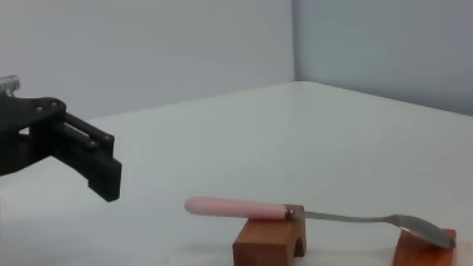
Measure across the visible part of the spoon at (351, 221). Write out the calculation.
Actual span: about 14.6 cm
Endpoints: (187, 199), (449, 235)
Span in pixels = sqrt((449 - 187)^2 + (235 - 199)^2) = 264 px
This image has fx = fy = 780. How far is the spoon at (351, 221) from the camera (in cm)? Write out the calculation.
Depth = focal length * actual span / span in pixels = 780 * 14.6 / 264 = 43.1 cm
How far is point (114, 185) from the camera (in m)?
0.406
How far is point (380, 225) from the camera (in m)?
0.503
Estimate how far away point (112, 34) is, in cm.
87.4
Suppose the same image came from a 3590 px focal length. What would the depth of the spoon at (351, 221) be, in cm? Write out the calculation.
Depth = focal length * actual span / span in pixels = 3590 * 14.6 / 264 = 198.5 cm
